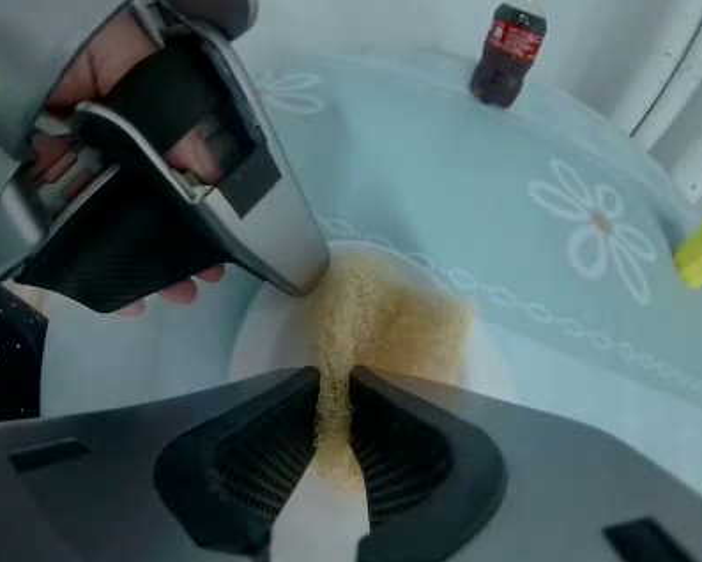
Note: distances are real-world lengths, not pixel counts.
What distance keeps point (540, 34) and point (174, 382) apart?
0.418 meters

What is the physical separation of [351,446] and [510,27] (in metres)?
0.372

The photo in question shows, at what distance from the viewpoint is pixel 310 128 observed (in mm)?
208

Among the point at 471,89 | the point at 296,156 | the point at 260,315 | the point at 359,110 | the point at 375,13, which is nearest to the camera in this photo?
the point at 260,315

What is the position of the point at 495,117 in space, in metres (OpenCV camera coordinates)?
(0.171, -0.182, 0.252)

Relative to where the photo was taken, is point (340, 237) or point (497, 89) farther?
point (497, 89)

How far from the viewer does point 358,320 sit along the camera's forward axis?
0.397 feet

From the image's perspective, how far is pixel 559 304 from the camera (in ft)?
0.507

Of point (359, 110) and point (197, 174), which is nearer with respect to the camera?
point (197, 174)

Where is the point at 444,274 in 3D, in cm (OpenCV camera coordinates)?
(5.6, -0.3, 15.6)

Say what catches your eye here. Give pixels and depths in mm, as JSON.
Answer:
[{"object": "tan scrubbing sponge", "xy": [375, 324], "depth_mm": 124}]

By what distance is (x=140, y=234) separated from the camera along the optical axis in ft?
0.231

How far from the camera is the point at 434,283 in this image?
13.6 centimetres

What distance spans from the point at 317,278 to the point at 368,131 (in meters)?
0.157

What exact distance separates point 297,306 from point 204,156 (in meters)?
0.084

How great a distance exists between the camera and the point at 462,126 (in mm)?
233

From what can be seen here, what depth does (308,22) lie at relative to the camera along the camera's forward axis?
1.211 feet

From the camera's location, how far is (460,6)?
0.365 metres
